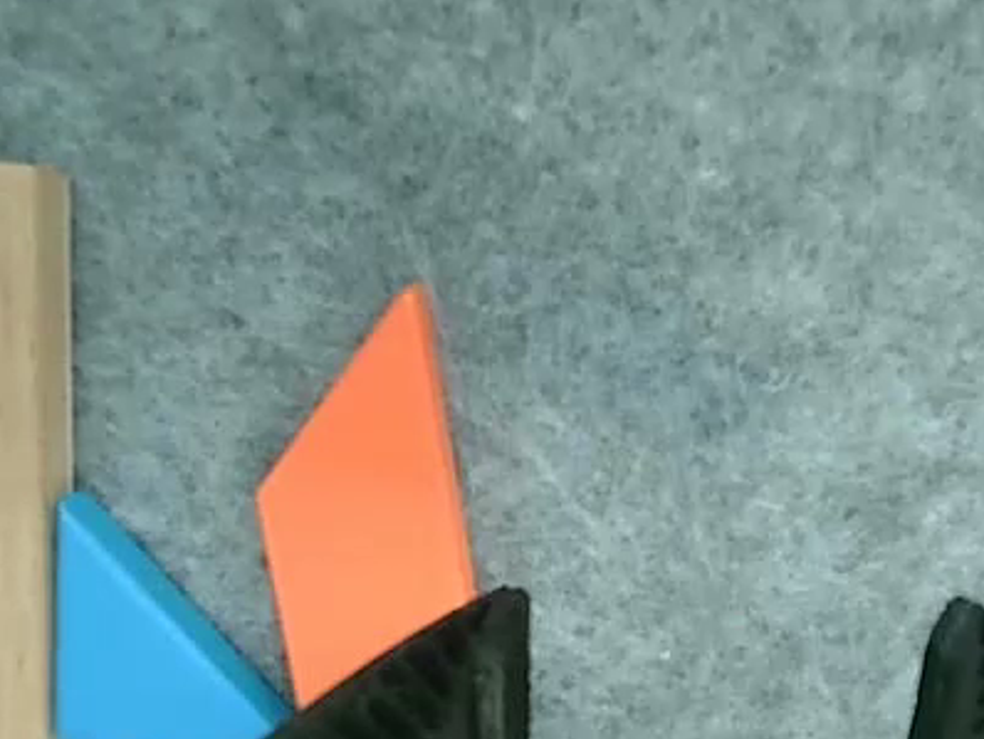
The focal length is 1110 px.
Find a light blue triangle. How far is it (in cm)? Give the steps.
Pixel: (137, 648)
Edge pixels: (55, 718), (186, 595)
Apparent size = √((186 - 55)² + (718 - 595)²) = 180 px
True size ≈ 2.4 cm
Depth = focal length · true size / apparent size = 1110 · 2.4 / 180 = 14.8 cm
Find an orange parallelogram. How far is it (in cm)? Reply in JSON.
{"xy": [367, 512], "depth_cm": 14.7}
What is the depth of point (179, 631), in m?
0.151
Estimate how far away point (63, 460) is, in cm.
15.1
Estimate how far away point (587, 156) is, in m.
0.146
